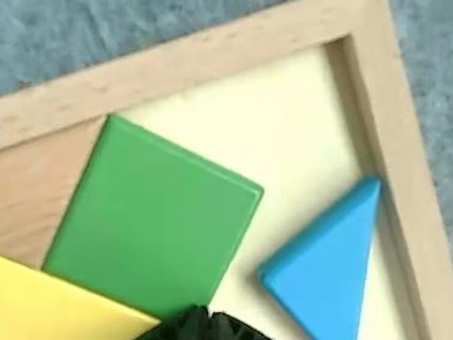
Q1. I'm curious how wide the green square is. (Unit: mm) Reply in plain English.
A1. The real-world width of the green square is close to 35 mm.

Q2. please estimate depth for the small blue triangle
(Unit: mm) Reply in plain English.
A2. The small blue triangle is at a depth of 121 mm.

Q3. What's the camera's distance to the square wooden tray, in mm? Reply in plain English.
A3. The distance from the camera to the square wooden tray is 108 mm.

